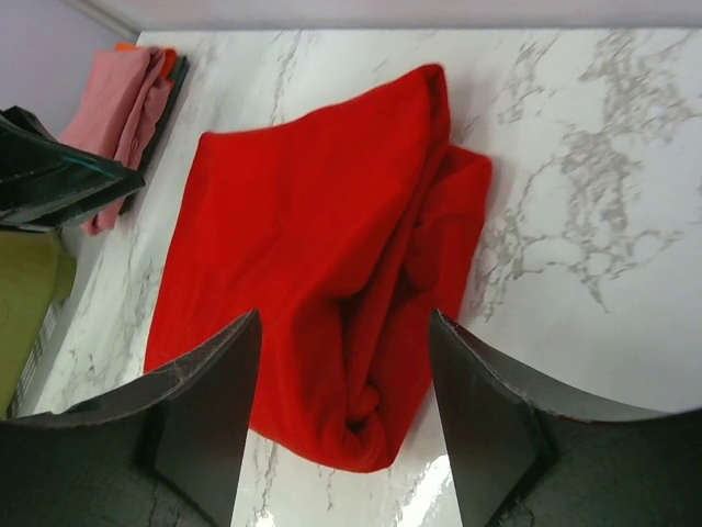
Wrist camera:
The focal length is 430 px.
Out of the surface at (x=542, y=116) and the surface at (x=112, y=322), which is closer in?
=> the surface at (x=542, y=116)
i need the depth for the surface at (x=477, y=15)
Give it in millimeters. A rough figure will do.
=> roughly 226 millimeters
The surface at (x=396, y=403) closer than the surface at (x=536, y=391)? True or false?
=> false
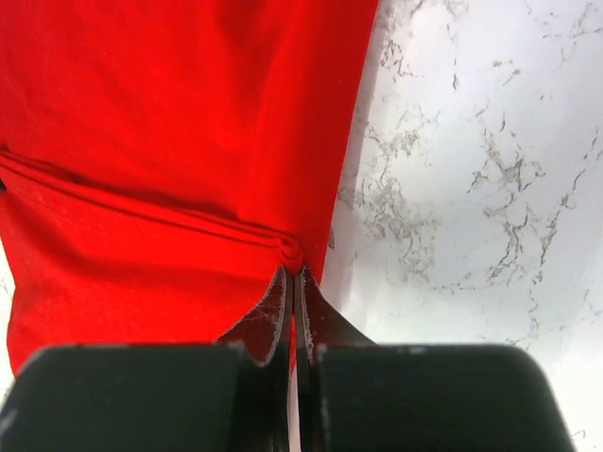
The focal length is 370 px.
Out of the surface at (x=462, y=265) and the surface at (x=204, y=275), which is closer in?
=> the surface at (x=462, y=265)
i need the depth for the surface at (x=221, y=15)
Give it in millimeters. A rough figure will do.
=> roughly 142 millimeters
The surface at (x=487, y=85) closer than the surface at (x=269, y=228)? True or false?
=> true
